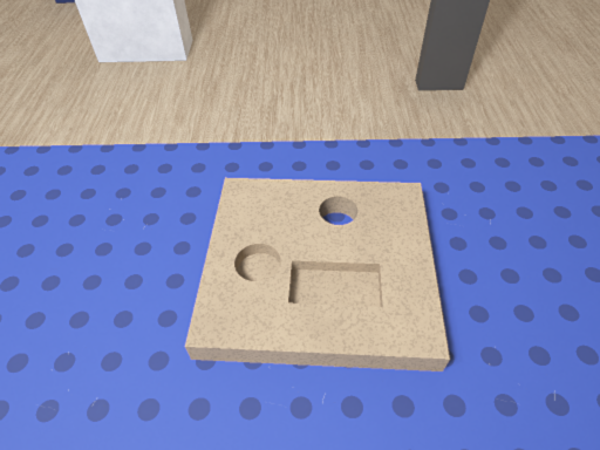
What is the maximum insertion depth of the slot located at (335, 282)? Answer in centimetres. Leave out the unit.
1.2
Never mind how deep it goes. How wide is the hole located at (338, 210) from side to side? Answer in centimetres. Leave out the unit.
3.4
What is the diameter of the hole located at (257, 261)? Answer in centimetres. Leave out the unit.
3.7
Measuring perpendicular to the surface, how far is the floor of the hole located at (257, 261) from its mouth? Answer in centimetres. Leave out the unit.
1.3
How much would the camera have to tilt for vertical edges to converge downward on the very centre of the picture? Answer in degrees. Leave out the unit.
40
